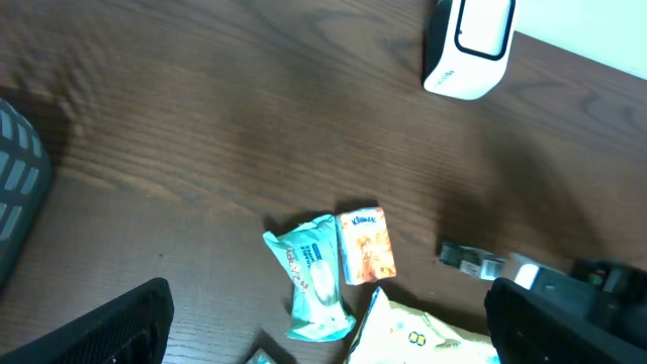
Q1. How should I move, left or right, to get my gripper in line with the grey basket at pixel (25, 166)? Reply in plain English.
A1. Horizontally, the grey basket at pixel (25, 166) is offset from the gripper to the left.

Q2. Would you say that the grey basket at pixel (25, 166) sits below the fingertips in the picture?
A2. No.

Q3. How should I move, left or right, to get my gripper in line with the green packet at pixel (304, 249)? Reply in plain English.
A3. Horizontally, the green packet at pixel (304, 249) is offset from the gripper to the left.

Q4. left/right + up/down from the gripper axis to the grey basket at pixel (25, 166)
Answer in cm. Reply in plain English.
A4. In gripper coordinates, pointing the fingers straight at the grey basket at pixel (25, 166) calls for a shift of 22.1 centimetres left and 2.3 centimetres down.

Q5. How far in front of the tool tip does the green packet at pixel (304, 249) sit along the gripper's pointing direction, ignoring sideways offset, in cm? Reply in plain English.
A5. The axial distance from the jaws to the green packet at pixel (304, 249) is 18.5 centimetres.

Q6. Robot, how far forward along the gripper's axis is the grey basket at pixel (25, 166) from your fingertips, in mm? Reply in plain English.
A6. In the gripper's forward direction, the gap from the tips to the grey basket at pixel (25, 166) measures 149 millimetres.

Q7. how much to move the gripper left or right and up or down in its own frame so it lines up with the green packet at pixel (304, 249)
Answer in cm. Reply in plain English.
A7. The in-plane displacement from the gripper axis to the green packet at pixel (304, 249) amounts to 2.0 centimetres left and 12.4 centimetres down.

